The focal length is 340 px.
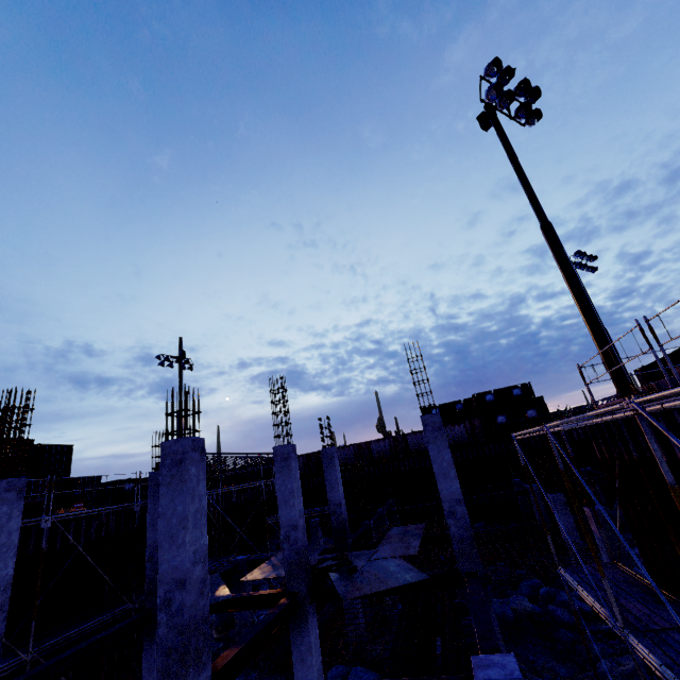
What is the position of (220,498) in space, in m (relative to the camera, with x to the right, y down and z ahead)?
(-8.51, 11.31, 24.22)

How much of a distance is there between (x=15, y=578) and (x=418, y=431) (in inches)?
1222

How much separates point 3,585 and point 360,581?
27.4 ft

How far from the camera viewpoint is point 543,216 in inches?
426

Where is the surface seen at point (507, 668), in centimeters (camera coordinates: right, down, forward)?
(226, 444, 459)

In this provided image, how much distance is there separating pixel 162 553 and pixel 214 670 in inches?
95.0

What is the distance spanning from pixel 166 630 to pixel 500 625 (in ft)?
42.0

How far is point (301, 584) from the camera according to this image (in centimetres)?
994

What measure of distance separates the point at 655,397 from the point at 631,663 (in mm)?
9588

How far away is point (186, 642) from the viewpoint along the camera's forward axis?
560cm

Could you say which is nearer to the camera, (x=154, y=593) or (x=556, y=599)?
(x=154, y=593)

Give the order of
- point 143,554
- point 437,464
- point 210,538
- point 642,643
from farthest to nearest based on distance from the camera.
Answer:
point 210,538, point 143,554, point 437,464, point 642,643

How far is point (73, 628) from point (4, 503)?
8.77 meters

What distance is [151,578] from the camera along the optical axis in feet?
36.8

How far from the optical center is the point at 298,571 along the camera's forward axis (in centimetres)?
1007

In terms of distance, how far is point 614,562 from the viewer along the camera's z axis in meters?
9.91

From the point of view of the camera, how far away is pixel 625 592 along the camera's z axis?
8055 mm

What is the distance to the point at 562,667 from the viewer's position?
10.6 metres

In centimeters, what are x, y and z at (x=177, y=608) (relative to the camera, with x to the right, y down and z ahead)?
(-277, 458, 580)

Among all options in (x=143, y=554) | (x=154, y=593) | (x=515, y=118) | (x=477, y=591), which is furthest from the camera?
(x=143, y=554)

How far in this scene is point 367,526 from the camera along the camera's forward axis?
18.8 metres

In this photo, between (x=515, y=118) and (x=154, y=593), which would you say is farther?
(x=515, y=118)
